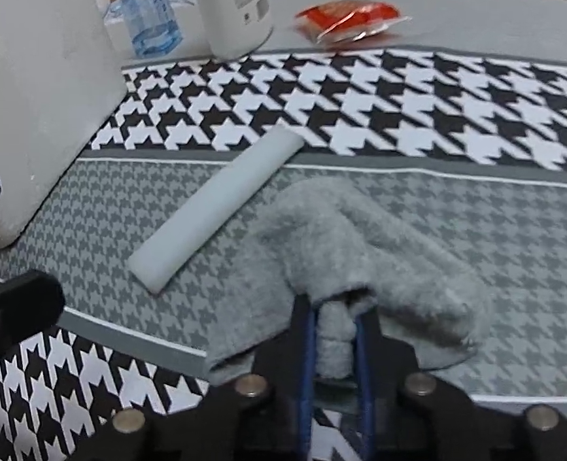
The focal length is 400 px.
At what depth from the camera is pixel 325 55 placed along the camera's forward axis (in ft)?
0.90

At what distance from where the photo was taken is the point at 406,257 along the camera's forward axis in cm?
12.7

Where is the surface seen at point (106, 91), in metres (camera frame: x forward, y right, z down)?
(0.277, -0.141, -0.104)

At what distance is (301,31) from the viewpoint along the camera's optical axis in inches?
12.30

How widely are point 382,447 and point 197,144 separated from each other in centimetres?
20.4

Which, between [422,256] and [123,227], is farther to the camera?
[123,227]

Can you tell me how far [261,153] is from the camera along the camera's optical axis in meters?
0.20

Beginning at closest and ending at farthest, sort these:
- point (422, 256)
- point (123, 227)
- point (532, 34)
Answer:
point (422, 256)
point (123, 227)
point (532, 34)

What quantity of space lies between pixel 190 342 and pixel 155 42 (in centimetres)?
30.5

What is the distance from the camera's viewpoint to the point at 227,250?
0.18m

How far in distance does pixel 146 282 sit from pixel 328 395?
89 mm

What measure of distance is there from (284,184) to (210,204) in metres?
0.04

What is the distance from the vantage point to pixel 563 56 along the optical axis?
22.4cm

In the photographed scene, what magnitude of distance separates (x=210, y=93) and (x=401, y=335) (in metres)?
0.22

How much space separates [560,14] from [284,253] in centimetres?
36.0

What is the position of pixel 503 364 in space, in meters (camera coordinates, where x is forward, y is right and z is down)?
(0.117, 0.074, 0.048)

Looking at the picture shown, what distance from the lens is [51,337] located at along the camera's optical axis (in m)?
0.17

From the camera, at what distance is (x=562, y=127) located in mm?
179

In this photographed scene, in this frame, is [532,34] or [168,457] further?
[532,34]

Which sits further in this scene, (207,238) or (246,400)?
(207,238)

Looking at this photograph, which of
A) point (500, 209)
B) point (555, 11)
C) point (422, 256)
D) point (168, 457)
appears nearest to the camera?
point (168, 457)

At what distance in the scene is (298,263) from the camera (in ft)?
0.40

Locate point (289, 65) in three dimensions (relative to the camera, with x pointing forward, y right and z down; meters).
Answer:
(0.276, 0.002, -0.120)
